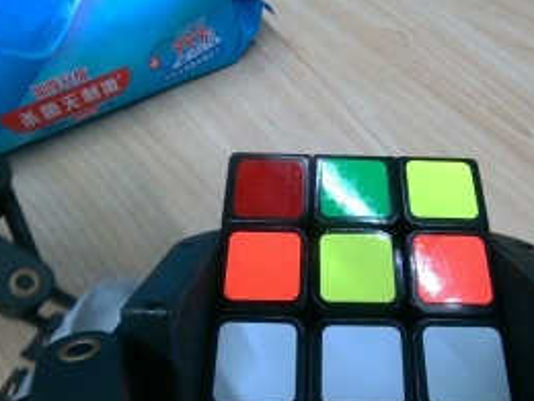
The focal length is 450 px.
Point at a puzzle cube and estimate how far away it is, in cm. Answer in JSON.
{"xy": [360, 284], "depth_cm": 7.7}
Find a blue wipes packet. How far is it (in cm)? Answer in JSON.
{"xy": [77, 60], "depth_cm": 20.0}
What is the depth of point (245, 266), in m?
0.078
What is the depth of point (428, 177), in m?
0.087
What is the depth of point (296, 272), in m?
0.077
